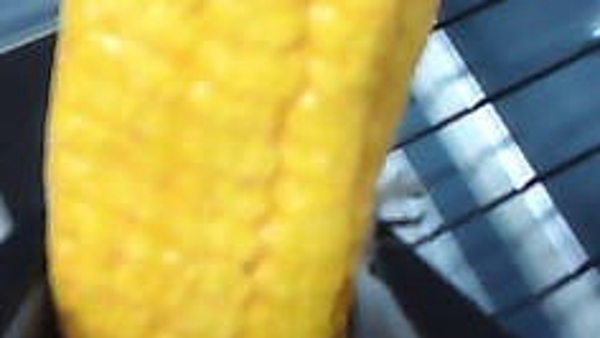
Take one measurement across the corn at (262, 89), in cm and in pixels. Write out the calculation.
Actual span: about 3.1 cm
Endpoints: (53, 73), (405, 101)
Apparent span = sqrt((405 - 53)^2 + (101 - 73)^2) = 353 px
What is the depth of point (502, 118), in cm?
36.2
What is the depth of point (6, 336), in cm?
9.8
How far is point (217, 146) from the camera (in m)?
0.10
